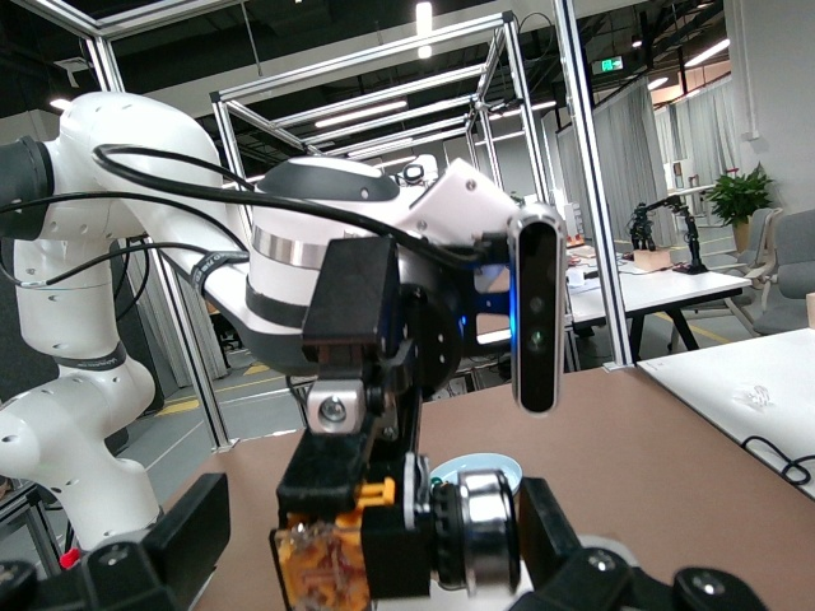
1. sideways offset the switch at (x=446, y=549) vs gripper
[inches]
Right 0.8 inches
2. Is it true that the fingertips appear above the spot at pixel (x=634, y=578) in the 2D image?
Yes
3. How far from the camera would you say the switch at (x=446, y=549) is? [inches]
5.4 inches
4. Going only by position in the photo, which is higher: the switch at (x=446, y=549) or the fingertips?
The fingertips
